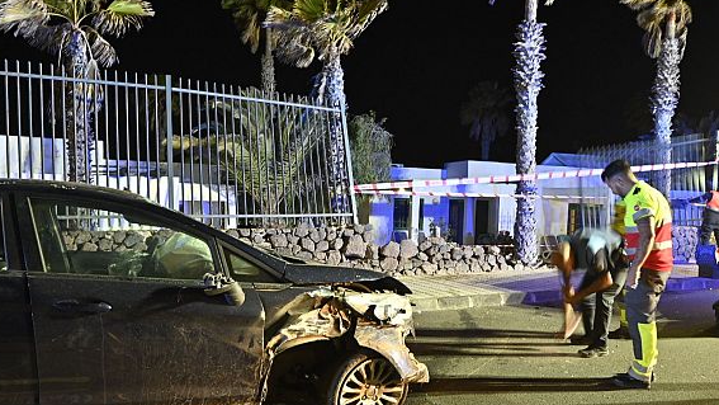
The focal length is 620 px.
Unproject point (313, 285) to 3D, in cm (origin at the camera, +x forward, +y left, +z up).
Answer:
(392, 29, -52)

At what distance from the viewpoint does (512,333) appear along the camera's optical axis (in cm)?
705

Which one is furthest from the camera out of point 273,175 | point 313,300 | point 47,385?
point 273,175

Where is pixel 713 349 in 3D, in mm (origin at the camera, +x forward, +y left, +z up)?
(6260, -3617, -1504)

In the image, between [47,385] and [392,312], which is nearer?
[47,385]

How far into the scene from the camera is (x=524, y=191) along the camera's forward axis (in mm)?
11952

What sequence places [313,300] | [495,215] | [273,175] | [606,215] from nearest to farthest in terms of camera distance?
[313,300], [273,175], [606,215], [495,215]

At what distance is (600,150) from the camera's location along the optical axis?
14483 mm

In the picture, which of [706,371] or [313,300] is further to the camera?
[706,371]

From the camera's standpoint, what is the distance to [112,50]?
494 inches

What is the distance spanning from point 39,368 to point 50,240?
700mm

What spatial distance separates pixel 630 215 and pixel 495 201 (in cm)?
2228

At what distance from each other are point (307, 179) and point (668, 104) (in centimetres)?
1343

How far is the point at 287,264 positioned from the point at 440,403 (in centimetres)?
167

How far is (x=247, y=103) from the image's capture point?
972cm

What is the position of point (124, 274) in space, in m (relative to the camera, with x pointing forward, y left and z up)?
(3.70, 1.39, -0.43)

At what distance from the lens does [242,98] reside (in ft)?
31.4

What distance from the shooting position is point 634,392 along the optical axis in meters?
4.91

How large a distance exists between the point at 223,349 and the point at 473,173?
24.3 m

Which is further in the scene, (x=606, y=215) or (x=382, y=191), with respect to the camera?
(x=606, y=215)

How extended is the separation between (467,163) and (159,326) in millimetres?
24724

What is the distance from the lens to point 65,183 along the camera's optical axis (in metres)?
3.67

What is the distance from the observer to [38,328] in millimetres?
3163
